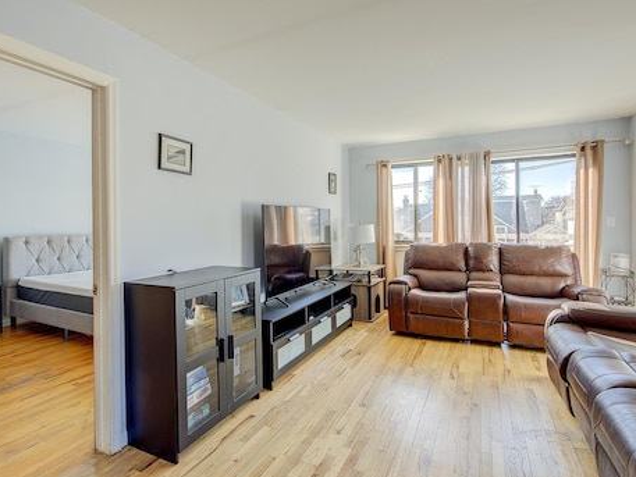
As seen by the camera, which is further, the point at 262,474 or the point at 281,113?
the point at 281,113

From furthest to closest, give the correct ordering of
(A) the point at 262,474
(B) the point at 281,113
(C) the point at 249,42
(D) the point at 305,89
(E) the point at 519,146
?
(E) the point at 519,146
(B) the point at 281,113
(D) the point at 305,89
(C) the point at 249,42
(A) the point at 262,474

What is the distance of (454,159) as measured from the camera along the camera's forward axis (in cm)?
486

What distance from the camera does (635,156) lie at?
13.4ft

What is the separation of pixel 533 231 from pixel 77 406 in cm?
507

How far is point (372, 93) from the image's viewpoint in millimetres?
3225

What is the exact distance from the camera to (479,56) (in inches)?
98.4

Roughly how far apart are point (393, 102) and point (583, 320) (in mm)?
2329

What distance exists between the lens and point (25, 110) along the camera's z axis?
11.4 ft

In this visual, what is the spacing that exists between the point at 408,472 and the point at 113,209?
2.01 m

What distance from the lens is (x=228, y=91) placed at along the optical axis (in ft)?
9.53

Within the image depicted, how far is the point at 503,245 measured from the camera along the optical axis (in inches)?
166

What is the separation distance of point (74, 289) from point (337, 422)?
2.83 meters

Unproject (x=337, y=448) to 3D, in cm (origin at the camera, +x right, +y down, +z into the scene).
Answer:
(10, 113, 201)

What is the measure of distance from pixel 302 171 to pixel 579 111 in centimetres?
300

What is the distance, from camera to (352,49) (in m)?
2.37

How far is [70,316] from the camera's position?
138 inches

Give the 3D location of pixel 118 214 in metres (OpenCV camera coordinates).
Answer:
(-1.10, -0.13, 1.96)

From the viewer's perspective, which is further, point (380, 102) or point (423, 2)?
point (380, 102)

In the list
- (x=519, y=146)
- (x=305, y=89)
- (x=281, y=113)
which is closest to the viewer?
(x=305, y=89)

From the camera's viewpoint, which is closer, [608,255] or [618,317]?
[618,317]

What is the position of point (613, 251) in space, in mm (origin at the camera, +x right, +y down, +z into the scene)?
(3355, 133, 4332)

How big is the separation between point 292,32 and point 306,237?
1.97 m
